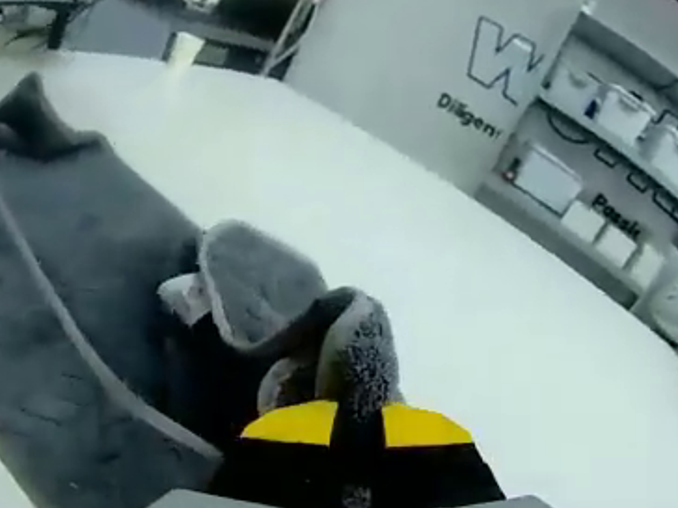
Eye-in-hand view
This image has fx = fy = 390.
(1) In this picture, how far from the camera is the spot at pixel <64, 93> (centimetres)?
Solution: about 44.2 centimeters
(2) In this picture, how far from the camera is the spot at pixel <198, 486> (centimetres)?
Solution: about 16.1 centimeters
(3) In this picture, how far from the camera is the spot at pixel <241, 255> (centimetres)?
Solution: about 27.4 centimeters
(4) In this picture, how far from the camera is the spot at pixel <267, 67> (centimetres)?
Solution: about 267.4 centimeters
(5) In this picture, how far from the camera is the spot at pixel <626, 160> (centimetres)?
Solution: about 205.8 centimeters
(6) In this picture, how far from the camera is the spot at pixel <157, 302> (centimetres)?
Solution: about 25.5 centimeters
